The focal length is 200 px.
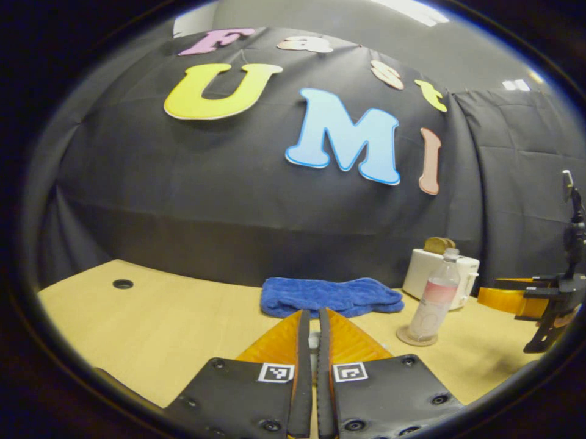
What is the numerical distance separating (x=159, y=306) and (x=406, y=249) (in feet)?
2.446

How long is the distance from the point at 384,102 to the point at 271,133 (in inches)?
19.12

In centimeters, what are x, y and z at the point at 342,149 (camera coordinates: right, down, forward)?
(14.3, -24.2, 53.8)

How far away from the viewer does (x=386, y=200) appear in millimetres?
573

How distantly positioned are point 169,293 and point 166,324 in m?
0.136

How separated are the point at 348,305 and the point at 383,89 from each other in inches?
35.63

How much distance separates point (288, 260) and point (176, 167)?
424 mm

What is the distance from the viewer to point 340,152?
53.7 cm

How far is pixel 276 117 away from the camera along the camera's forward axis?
504 millimetres

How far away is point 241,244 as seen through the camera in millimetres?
498

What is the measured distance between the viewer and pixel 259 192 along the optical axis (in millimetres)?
499

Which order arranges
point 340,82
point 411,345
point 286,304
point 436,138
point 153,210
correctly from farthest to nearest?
point 436,138 > point 340,82 > point 153,210 > point 286,304 > point 411,345

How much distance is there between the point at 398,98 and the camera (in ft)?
1.925

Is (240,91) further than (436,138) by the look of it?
No

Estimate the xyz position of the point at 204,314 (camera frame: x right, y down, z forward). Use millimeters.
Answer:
(-178, 207, 309)

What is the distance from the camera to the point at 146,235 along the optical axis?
1.431 feet

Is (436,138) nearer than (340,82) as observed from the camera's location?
No

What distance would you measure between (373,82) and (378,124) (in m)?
0.279

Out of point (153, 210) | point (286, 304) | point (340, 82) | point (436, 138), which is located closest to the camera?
point (286, 304)

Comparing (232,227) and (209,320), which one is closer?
(209,320)

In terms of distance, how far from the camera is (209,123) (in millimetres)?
454

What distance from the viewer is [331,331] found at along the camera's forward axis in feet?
0.324

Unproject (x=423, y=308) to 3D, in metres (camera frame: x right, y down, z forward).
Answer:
(0.229, 0.182, 0.256)
